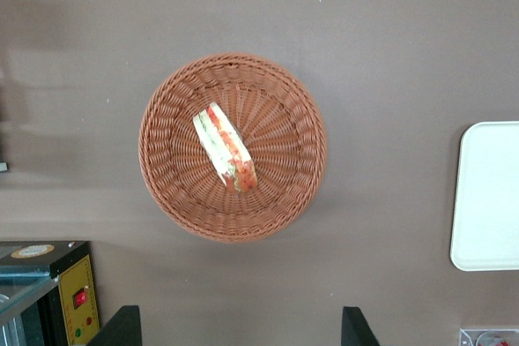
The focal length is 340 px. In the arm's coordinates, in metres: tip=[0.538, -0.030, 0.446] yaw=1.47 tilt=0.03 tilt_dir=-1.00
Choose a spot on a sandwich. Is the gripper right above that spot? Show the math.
Sandwich: at (224, 148)
Going straight down, the gripper lands at: (266, 186)
Gap right in the image ≈ -0.057 m
Gap up in the image ≈ 0.068 m
Image right, in the arm's axes = (cos(yaw), sin(yaw)) = (cos(1.47), sin(1.47)) = (0.101, 0.995)
Image up, in the arm's axes = (-sin(yaw), cos(yaw)) = (-0.995, 0.101)
Move = gap right × image right + gap up × image up = -0.057 × (0.101, 0.995) + 0.068 × (-0.995, 0.101) = (-0.073, -0.050) m
Target = tip + move = (0.538, -0.030) + (-0.073, -0.050) = (0.465, -0.080) m
Distance to move = √((-0.073)² + (-0.050)²) = 0.088 m
Lined up (within 0.02 m)? 0.088 ≥ 0.02, so no
